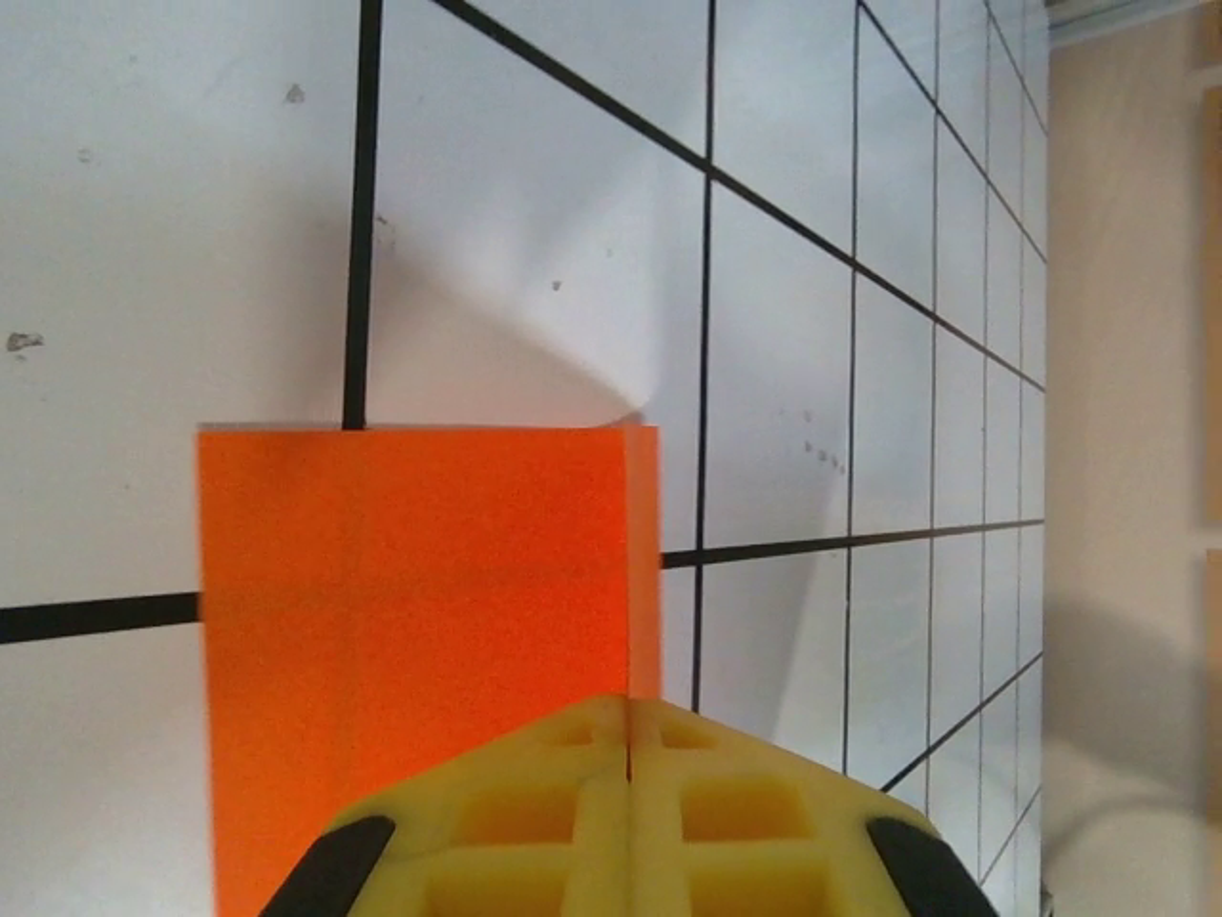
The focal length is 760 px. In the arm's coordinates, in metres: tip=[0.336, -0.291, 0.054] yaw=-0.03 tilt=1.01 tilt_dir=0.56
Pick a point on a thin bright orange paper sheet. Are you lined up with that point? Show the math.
Thin bright orange paper sheet: at (417, 591)
Spot straight below the gripper: (402, 683)
Offset right in the picture ≈ 0.003 m
Offset up in the picture ≈ 0.015 m
Picture right, in the arm's axes = (cos(yaw), sin(yaw)) = (cos(-0.03), sin(-0.03)) = (1.000, -0.030)
Picture up, in the arm's axes = (-sin(yaw), cos(yaw)) = (0.030, 1.000)
Move = offset right * picture right + offset up * picture up = 0.003 * (1.000, -0.030) + 0.015 * (0.030, 1.000) = (0.003, 0.015) m
Goal = tip + move = (0.336, -0.291) + (0.003, 0.015) = (0.339, -0.276) m
Distance to move = sqrt(0.003^2 + 0.015^2) = 0.015 m
Lined up (within 0.02 m)? 0.015 < 0.02, so yes
